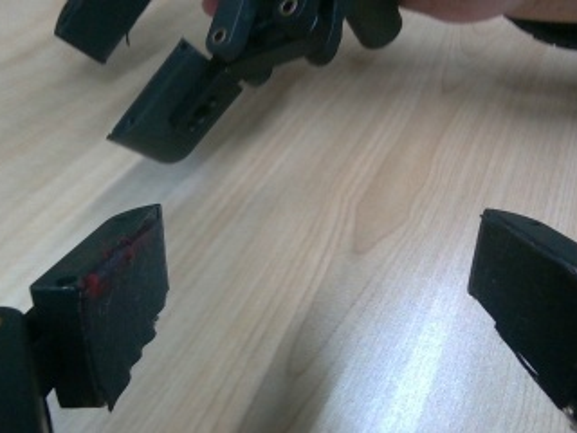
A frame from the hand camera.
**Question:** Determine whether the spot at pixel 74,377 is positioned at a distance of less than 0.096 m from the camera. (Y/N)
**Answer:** Y.

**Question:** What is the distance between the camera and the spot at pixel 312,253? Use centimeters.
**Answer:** 16.6 cm.

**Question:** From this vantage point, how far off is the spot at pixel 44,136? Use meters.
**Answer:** 0.177 m.

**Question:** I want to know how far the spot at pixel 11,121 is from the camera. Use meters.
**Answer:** 0.179 m.

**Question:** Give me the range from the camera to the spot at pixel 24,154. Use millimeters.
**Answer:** 171 mm.

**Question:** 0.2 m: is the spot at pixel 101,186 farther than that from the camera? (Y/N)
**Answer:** N.

